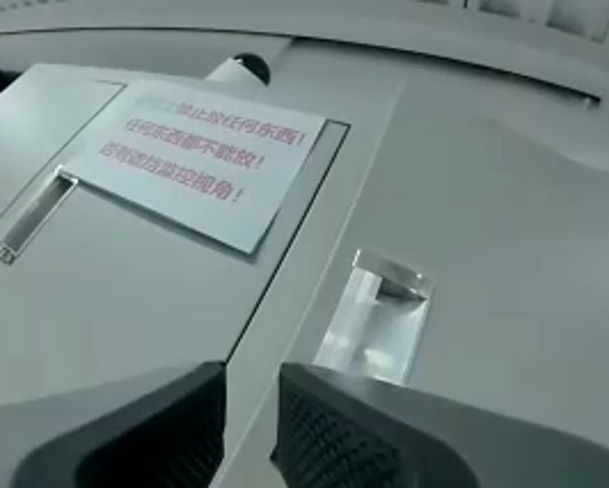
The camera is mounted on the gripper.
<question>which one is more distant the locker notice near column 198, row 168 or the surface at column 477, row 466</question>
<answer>The locker notice near column 198, row 168</answer>
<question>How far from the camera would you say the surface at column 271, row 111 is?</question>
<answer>About 0.312 m</answer>
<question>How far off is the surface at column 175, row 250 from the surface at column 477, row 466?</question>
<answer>About 0.227 m</answer>
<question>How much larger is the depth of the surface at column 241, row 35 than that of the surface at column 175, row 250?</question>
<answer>About 0.987 m</answer>
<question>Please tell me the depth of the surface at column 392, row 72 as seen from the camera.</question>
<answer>About 1.066 m</answer>
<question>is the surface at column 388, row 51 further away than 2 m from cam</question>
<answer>No</answer>
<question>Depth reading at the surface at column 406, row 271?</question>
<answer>About 0.231 m</answer>
